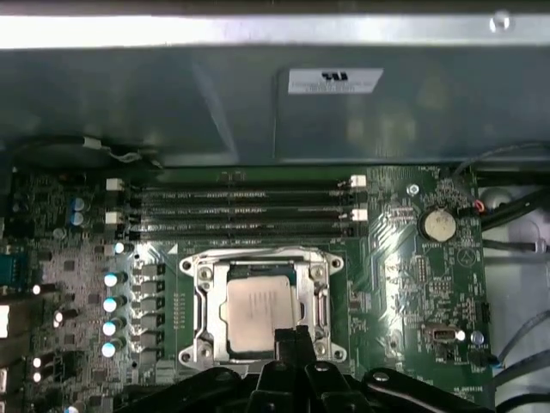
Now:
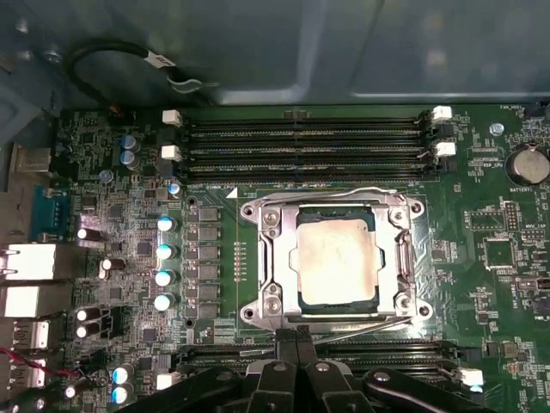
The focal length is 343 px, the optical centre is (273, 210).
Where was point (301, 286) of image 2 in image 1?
[229, 334]
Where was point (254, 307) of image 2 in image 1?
[191, 352]
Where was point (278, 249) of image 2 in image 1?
[211, 302]
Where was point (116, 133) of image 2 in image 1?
[68, 193]
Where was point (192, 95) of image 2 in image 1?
[133, 162]
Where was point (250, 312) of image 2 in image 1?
[187, 356]
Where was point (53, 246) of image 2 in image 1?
[7, 307]
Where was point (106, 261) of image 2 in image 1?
[59, 314]
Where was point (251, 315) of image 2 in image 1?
[188, 358]
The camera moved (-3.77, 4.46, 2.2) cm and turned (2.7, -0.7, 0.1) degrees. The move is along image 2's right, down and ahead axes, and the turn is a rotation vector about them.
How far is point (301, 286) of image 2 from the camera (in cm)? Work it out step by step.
Same point in image 1: (229, 334)
Lens distortion: small
Without the rotation = (229, 334) rotated by (-2.7, 0.7, -0.1) degrees = (233, 352)
Disparity in x = 233 - 301 = -68 px
Pixels from centre = 233 - 273 = -40 px
Depth = (focal length * move right - pixels from centre * move ahead) / disparity = (343 * (-3.77) - (-40) * 2.2) / (-68) = (-1293.11 - (-88)) / (-68) = -1205.11 / (-68) = 17.7 cm
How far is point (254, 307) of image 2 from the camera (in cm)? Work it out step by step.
Same point in image 1: (191, 352)
Lens distortion: small
Without the rotation = (191, 352) rotated by (-2.7, 0.7, -0.1) degrees = (194, 371)
Disparity in y = 371 - 307 = 64 px
Pixels from centre = 371 - 210 = 161 px
Depth = (focal length * move down - pixels from centre * move ahead) / disparity = (343 * 4.46 - 161 * 2.2) / 64 = (1529.78 - 354.2) / 64 = 1175.58 / 64 = 18.4 cm
